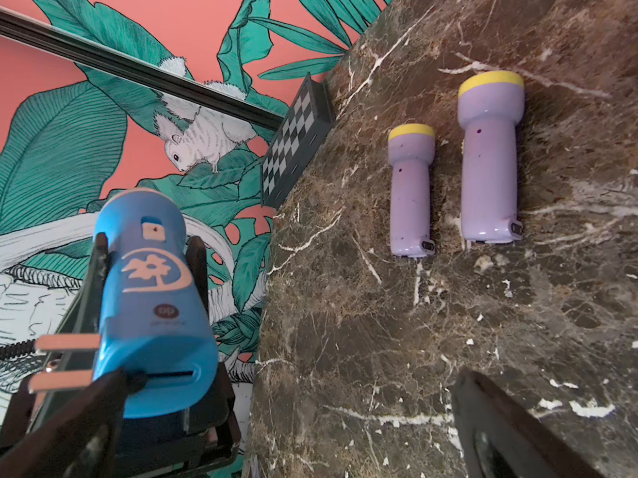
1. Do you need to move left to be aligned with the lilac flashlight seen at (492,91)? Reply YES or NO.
NO.
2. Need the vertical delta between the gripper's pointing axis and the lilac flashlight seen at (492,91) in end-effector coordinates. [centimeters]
4.6 up
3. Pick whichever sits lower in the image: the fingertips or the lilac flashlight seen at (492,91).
The fingertips.
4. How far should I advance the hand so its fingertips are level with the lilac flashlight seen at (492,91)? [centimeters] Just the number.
19.4
